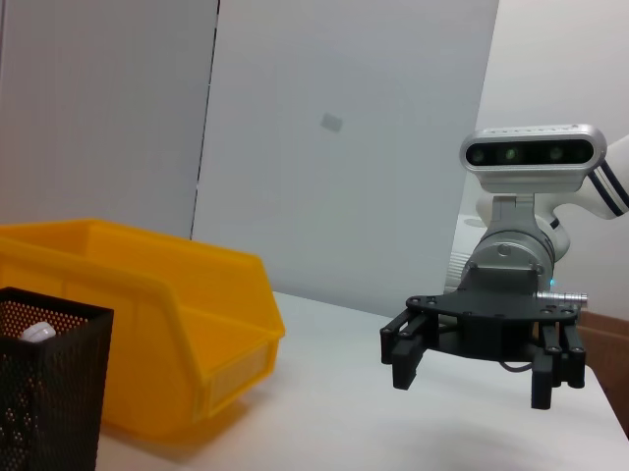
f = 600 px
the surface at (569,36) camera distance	95.9 inches
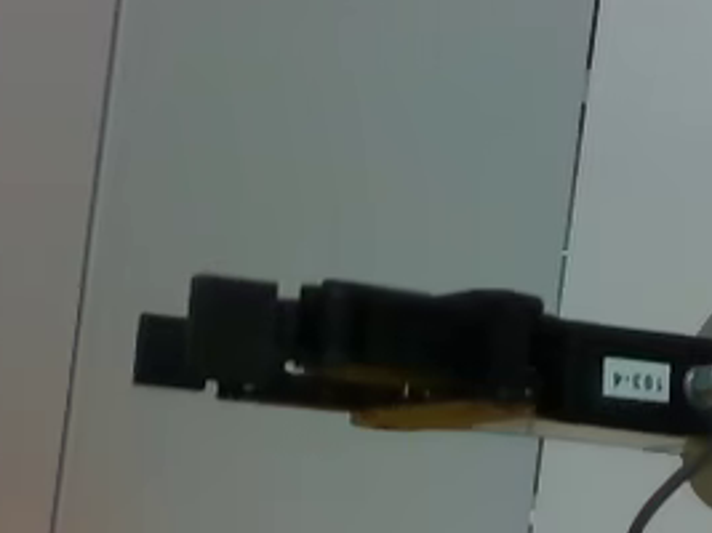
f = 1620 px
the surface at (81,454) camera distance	25.6 inches
